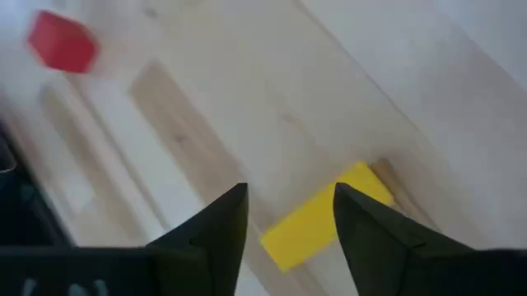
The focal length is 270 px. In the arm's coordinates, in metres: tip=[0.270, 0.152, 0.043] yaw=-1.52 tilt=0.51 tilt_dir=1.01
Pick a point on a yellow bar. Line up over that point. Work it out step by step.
Yellow bar: pixel (325, 217)
Where the gripper would land: (322, 175)
Offset right in the picture ~ 0.005 m
Offset up in the picture ~ -0.020 m
Picture right, in the arm's axes = (cos(yaw), sin(yaw)) = (cos(-1.52), sin(-1.52)) = (0.051, -0.999)
Picture up, in the arm's axes = (-sin(yaw), cos(yaw)) = (0.999, 0.051)
Move = offset right * picture right + offset up * picture up = 0.005 * (0.051, -0.999) + (-0.020) * (0.999, 0.051) = (-0.020, -0.006) m
Target = tip + move = (0.270, 0.152) + (-0.020, -0.006) = (0.250, 0.146) m
Length of the move = sqrt((-0.020)**2 + (-0.006)**2) = 0.021 m
Lined up to begin with (within 0.02 m)? 0.021 >= 0.02, so no
